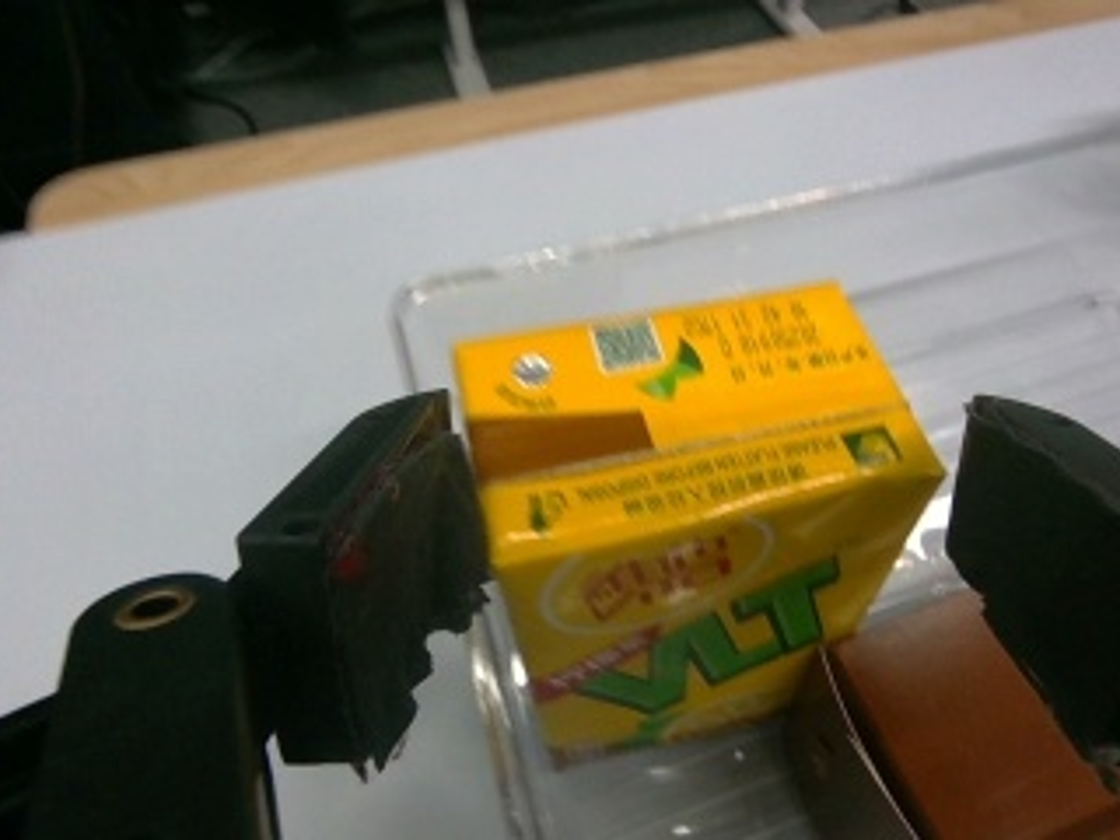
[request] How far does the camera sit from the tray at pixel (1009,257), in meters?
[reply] 0.303 m.
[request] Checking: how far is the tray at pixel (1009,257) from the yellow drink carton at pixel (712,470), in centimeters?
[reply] 25.5 cm.
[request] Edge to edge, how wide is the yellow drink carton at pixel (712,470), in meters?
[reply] 0.059 m.
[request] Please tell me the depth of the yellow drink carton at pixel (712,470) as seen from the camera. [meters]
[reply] 0.103 m.
